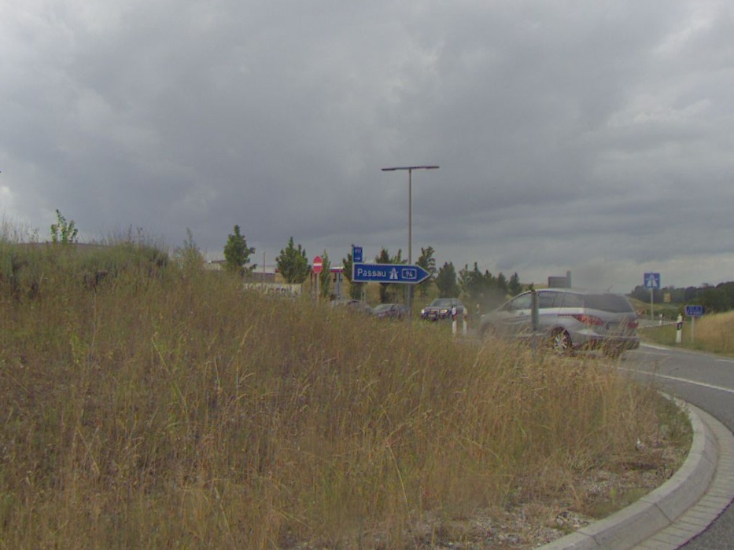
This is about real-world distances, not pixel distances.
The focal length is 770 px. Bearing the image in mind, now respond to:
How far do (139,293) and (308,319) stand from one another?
2525 mm

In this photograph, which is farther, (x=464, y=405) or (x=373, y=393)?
(x=464, y=405)

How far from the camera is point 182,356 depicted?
23.2ft

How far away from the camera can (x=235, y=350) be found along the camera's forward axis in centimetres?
790

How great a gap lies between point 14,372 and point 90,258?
18.2ft

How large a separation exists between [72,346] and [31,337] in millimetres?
676

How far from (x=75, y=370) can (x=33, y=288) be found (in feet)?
10.3

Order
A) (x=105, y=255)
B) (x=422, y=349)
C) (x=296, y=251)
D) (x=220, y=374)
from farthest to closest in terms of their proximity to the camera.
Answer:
(x=296, y=251) → (x=105, y=255) → (x=422, y=349) → (x=220, y=374)

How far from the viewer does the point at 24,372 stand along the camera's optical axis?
6.21 meters

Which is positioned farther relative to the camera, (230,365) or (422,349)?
(422,349)

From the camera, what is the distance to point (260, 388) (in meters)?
7.11

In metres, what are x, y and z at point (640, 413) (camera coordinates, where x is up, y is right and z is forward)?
(-1.41, 2.83, 8.91)

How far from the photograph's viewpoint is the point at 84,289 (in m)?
9.35

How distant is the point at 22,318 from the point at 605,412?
19.6 ft

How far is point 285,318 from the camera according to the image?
966cm

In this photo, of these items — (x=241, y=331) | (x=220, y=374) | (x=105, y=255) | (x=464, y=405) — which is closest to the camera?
(x=220, y=374)

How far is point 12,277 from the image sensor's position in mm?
9094

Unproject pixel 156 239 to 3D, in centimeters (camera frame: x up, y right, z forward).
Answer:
(58, -358, 1272)

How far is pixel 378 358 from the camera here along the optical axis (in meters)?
8.76

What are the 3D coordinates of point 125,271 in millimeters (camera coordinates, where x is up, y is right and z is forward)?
(42, -3127, 9658)

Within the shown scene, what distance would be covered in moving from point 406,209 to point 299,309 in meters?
24.9

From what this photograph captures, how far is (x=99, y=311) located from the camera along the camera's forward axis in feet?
28.9
